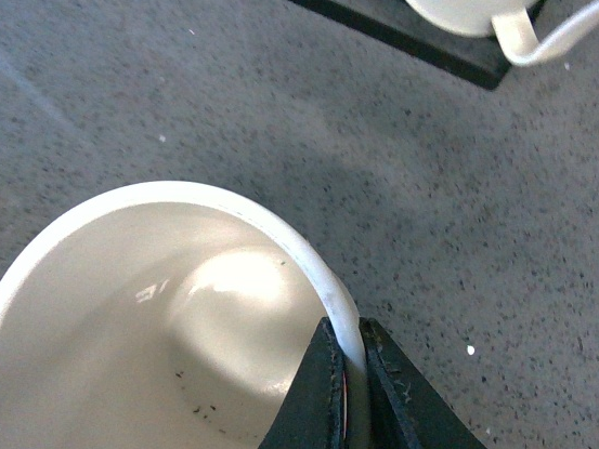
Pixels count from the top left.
[request] what depth is the cup at 114,377 at
Report lengths in inches. Reply in plain English.
[reply] Measured from the camera, the cup at 114,377 is 5 inches away.
[request] what depth is the spot at pixel 570,215 at
Report lengths in inches. Reply in plain English.
[reply] Measured from the camera, the spot at pixel 570,215 is 9 inches away.
[request] what depth is the spot at pixel 86,150 at
Report lengths in inches. Reply in plain English.
[reply] Measured from the camera, the spot at pixel 86,150 is 10 inches away.
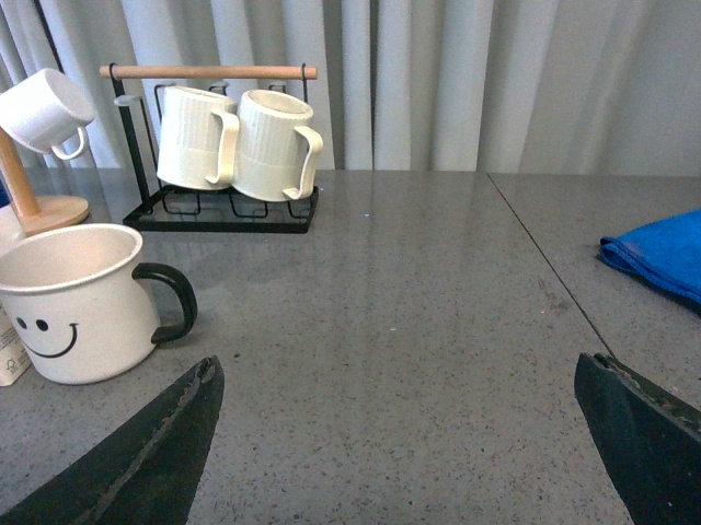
[request] what depth is the spot at pixel 105,109 at
Report lengths in inches. Reply in plain English.
[reply] Measured from the camera, the spot at pixel 105,109 is 28 inches away.
[request] what depth is the spot at pixel 658,142 at
Report lengths in inches. Reply in plain English.
[reply] Measured from the camera, the spot at pixel 658,142 is 29 inches away.
[request] what depth is the black rack at 220,209 at
Report lengths in inches. Reply in plain English.
[reply] Measured from the camera, the black rack at 220,209 is 23 inches away.
